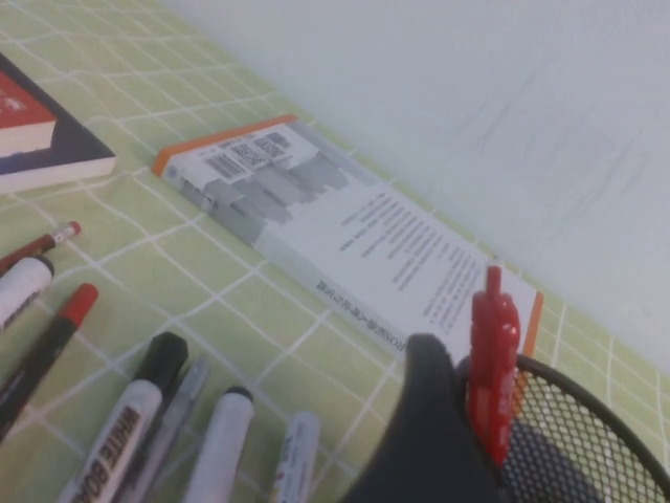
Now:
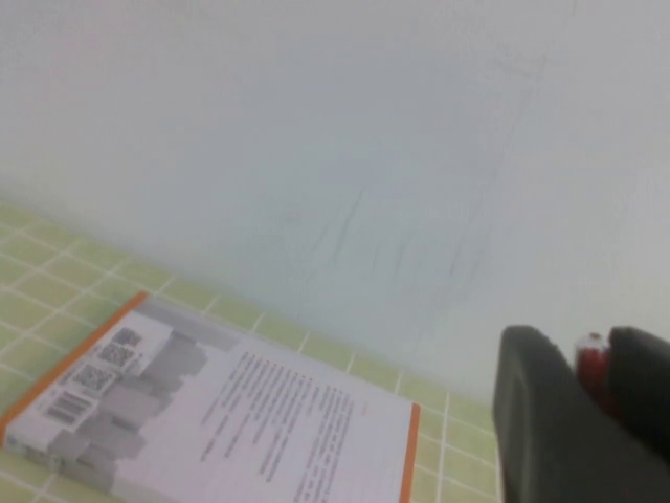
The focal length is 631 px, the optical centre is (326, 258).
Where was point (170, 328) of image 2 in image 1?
[316, 149]
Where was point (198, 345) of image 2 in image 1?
[340, 170]
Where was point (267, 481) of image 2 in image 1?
[399, 289]
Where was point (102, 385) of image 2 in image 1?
[255, 162]
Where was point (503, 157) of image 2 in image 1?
out of view
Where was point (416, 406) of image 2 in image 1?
[539, 293]
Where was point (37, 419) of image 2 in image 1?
[198, 162]
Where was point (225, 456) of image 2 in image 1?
[362, 256]
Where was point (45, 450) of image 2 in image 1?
[202, 188]
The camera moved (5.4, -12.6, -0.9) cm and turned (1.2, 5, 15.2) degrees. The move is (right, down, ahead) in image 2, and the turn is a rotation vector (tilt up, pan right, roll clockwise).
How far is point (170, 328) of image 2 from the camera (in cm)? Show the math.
Match in image 1: (316, 149)
Lens distortion: small
With the camera's turn undone = (316, 149) rotated by (-1.2, -5, -15.2) degrees = (235, 175)
Parallax in y = 175 - 328 = -153 px
Pixels from centre = 175 - 258 = -83 px
Depth = (focal length · move down - pixels from centre · move ahead) / parallax = (631 · (-12.6) - (-83) · (-0.9)) / (-153) = (-7950.6 - 74.7) / (-153) = -8025.3 / (-153) = 52.5 cm
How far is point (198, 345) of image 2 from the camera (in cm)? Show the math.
Match in image 1: (340, 170)
Lens distortion: small
With the camera's turn undone = (340, 170) rotated by (-1.2, -5, -15.2) degrees = (264, 190)
Parallax in y = 190 - 345 = -155 px
Pixels from centre = 190 - 258 = -68 px
Depth = (focal length · move down - pixels from centre · move ahead) / parallax = (631 · (-12.6) - (-68) · (-0.9)) / (-155) = (-7950.6 - 61.2) / (-155) = -8011.8 / (-155) = 51.7 cm
